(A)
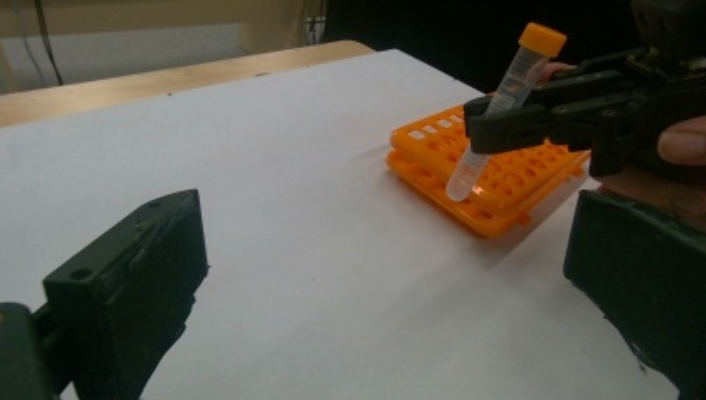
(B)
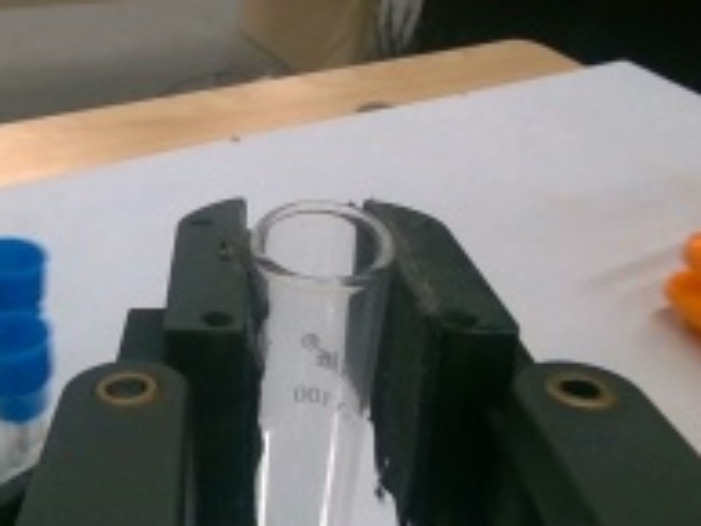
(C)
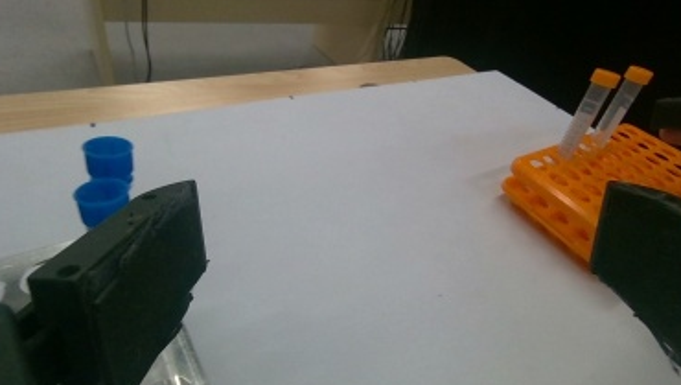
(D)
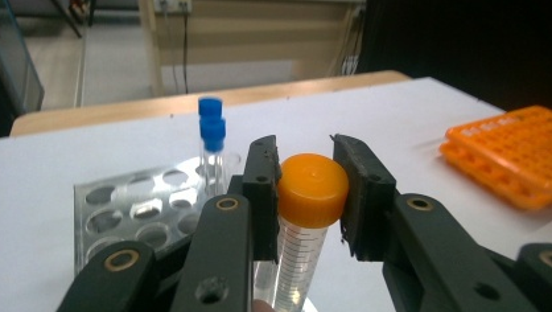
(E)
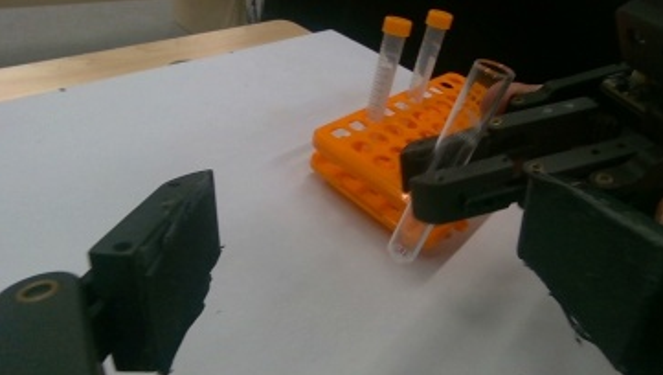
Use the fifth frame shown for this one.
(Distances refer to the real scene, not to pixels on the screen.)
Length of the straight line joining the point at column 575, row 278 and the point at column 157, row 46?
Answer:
55.9 cm.
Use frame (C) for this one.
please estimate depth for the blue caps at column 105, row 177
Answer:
14.7 cm.
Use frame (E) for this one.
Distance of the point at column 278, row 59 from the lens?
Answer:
51.0 cm.
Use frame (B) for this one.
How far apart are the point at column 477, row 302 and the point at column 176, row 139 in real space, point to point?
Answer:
45.0 cm.
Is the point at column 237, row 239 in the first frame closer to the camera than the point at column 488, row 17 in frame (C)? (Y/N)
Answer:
Y.
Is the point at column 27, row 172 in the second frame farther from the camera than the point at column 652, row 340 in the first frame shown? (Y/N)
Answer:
Y.
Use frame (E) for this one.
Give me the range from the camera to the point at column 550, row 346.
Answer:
26.6 cm.
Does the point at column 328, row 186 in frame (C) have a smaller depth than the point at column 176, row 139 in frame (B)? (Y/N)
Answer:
Y.
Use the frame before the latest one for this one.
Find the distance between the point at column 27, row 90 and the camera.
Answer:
135.5 cm.
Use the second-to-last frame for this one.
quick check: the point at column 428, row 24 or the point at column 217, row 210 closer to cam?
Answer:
The point at column 217, row 210.
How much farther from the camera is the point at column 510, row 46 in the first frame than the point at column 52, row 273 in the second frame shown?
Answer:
74.6 cm.
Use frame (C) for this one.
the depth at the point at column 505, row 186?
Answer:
37.3 cm.
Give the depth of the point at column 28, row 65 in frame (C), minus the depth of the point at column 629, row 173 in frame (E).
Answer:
154.1 cm.
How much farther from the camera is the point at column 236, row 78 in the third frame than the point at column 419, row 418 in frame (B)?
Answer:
43.2 cm.
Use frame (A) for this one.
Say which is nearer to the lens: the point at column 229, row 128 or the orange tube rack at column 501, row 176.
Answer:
The orange tube rack at column 501, row 176.
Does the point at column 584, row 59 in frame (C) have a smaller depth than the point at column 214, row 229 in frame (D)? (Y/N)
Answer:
N.
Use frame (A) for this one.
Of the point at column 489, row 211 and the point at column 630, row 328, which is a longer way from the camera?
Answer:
The point at column 489, row 211.
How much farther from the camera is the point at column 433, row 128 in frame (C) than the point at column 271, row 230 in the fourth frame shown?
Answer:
39.0 cm.
